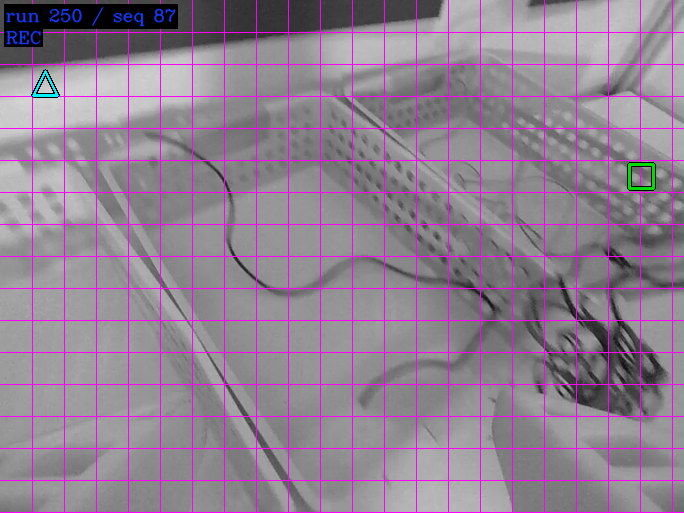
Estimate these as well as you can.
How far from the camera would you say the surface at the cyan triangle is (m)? Approximately 0.304m.
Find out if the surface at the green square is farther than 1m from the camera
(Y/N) N.
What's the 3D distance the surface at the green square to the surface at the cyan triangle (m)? Approximately 0.514m.
